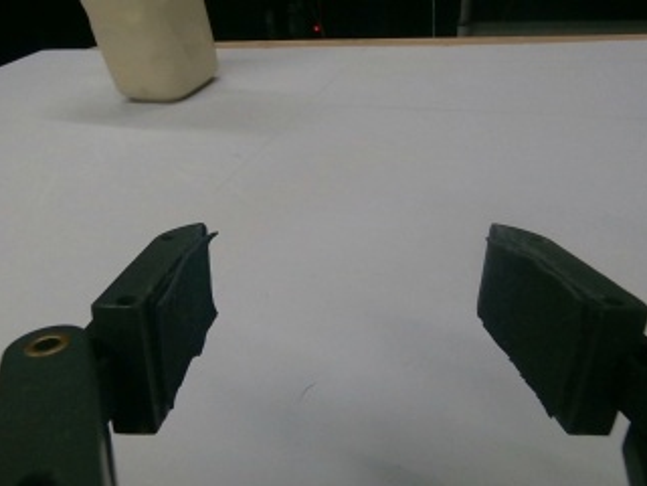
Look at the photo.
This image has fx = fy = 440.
Q: Give the depth of the surface at 75,369 relative to the camera. (Unit: cm)
A: approx. 6.0 centimeters
Q: The surface at 336,21 to the surface at 249,331, how far? (Unit: cm)
A: approx. 189.5 centimeters
Q: What distance separates the surface at 577,23 from the camera? (Unit: cm)
A: approx. 141.6 centimeters
Q: Quick one: depth of the surface at 191,244? (Unit: cm)
A: approx. 9.0 centimeters
Q: Guess how far the surface at 261,397 is from the lens. (Unit: cm)
A: approx. 15.0 centimeters
Q: In this picture, how far from the camera is the surface at 23,35? (Unit: cm)
A: approx. 122.0 centimeters
